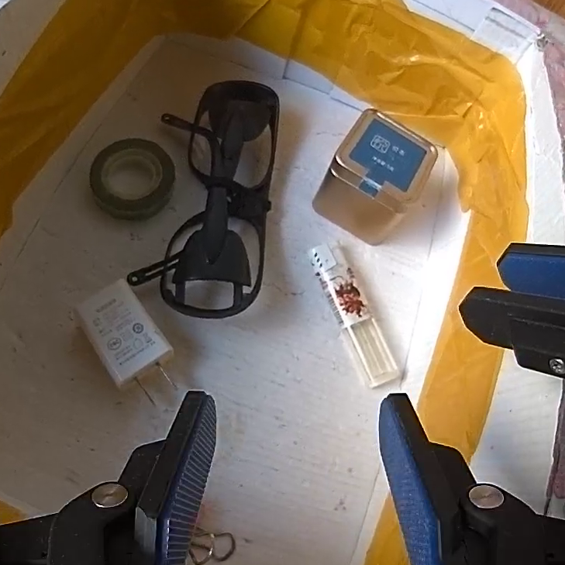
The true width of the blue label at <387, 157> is 34 millimetres.
